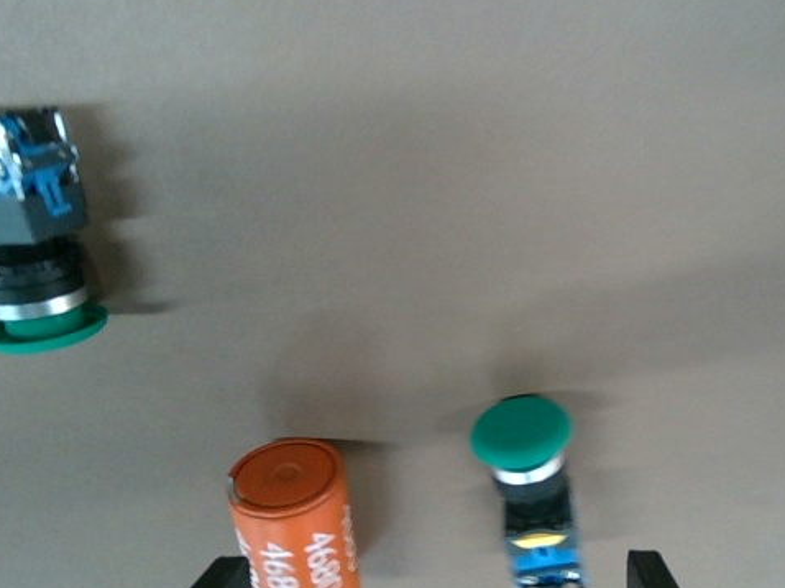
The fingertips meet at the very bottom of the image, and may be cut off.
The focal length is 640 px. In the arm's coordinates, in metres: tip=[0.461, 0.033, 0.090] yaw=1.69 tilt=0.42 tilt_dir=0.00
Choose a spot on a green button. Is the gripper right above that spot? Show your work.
Green button: pixel (523, 431)
Going straight down, the gripper lands at: (468, 365)
Offset right in the picture ≈ 0.022 m
Offset up in the picture ≈ -0.014 m
Picture right, in the arm's axes = (cos(yaw), sin(yaw)) = (cos(1.69), sin(1.69)) = (-0.119, 0.993)
Picture up, in the arm's axes = (-sin(yaw), cos(yaw)) = (-0.993, -0.119)
Move = offset right × picture right + offset up × picture up = 0.022 × (-0.119, 0.993) + (-0.014) × (-0.993, -0.119) = (0.011, 0.024) m
Target = tip + move = (0.461, 0.033) + (0.011, 0.024) = (0.472, 0.057) m
Distance to move = √(0.011² + 0.024²) = 0.026 m
Lined up (within 0.02 m)? 0.026 ≥ 0.02, so no
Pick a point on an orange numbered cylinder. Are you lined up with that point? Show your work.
Orange numbered cylinder: pixel (289, 500)
Going straight down, the gripper lands at: (468, 365)
Offset right in the picture ≈ -0.066 m
Offset up in the picture ≈ -0.037 m
Picture right, in the arm's axes = (cos(yaw), sin(yaw)) = (cos(1.69), sin(1.69)) = (-0.119, 0.993)
Picture up, in the arm's axes = (-sin(yaw), cos(yaw)) = (-0.993, -0.119)
Move = offset right × picture right + offset up × picture up = -0.066 × (-0.119, 0.993) + (-0.037) × (-0.993, -0.119) = (0.045, -0.061) m
Target = tip + move = (0.461, 0.033) + (0.045, -0.061) = (0.506, -0.028) m
Distance to move = √(0.045² + (-0.061)²) = 0.076 m
Lined up (within 0.02 m)? 0.076 ≥ 0.02, so no
